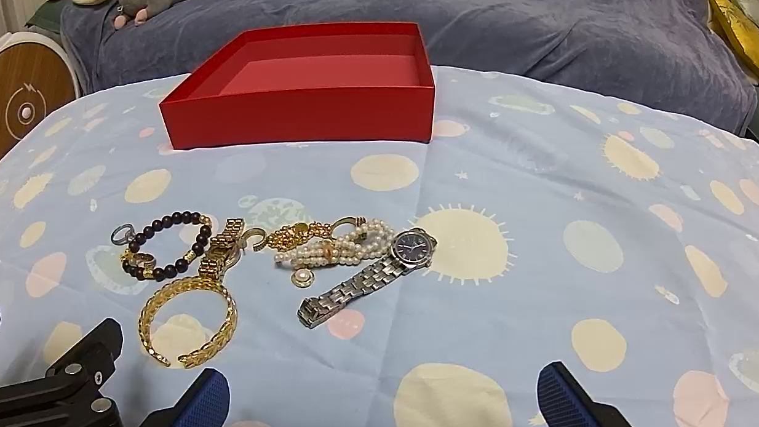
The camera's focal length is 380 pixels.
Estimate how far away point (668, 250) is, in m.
0.222
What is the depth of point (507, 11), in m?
0.739
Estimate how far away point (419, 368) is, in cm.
17.3
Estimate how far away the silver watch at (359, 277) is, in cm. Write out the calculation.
Actual size ≈ 8.8 cm
Opposite edges: (298, 311), (433, 238)
Apparent size = sqrt((433 - 298)^2 + (311 - 238)^2) = 153 px
Depth = focal length * actual size / apparent size = 380 * 8.8 / 153 = 21.9 cm
